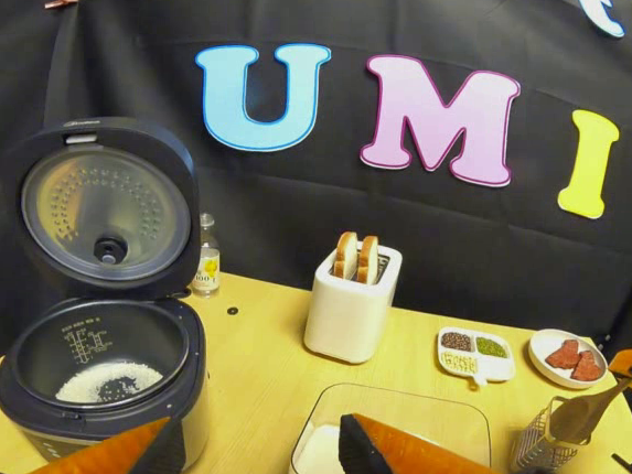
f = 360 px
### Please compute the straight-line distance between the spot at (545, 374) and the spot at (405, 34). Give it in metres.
0.85 m

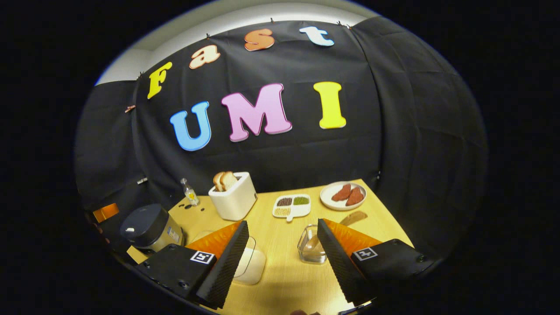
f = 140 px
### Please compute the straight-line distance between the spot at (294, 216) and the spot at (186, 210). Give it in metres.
0.65 m

